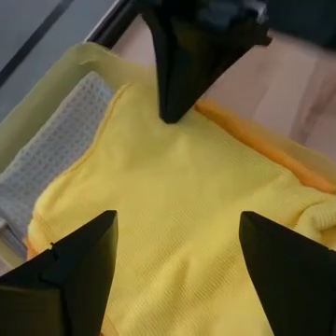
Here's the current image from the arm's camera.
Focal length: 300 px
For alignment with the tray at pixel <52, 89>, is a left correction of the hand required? yes
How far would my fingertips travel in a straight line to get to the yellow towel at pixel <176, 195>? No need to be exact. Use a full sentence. Distance from the claw tips to the yellow towel at pixel <176, 195> is estimated at 0.10 meters.
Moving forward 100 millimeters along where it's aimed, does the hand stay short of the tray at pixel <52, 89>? yes
